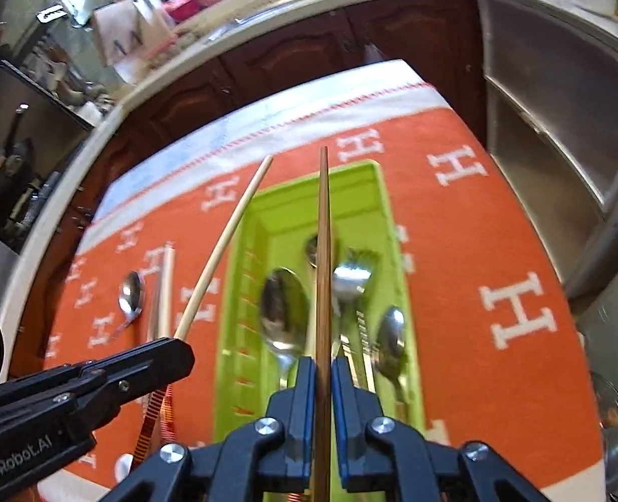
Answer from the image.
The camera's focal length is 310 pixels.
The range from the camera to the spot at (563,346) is 13.7cm.
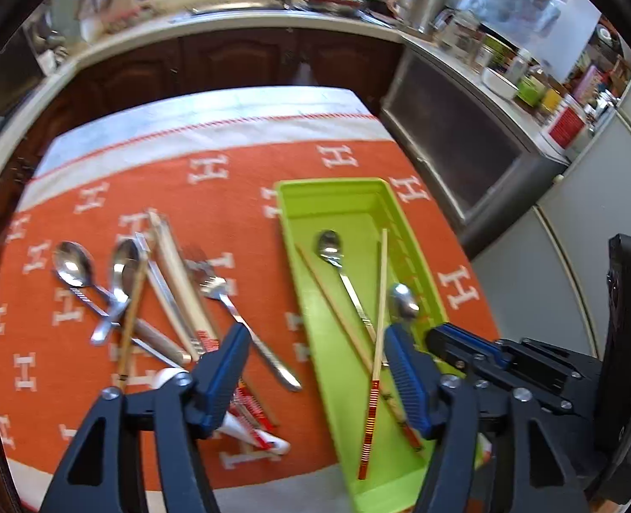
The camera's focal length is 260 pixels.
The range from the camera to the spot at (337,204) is 27.9cm.
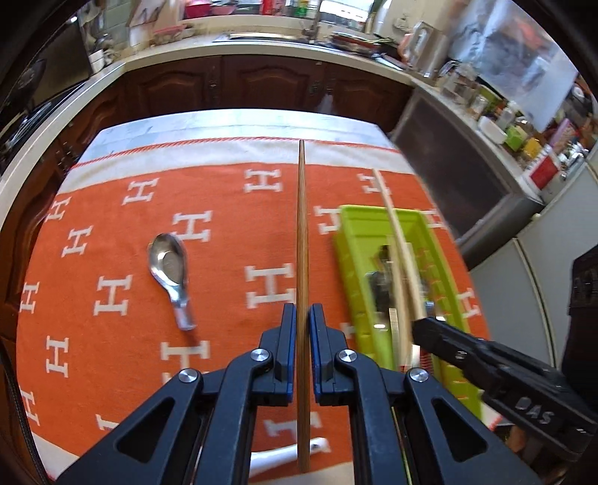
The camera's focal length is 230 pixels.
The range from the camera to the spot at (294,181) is 30.9cm.
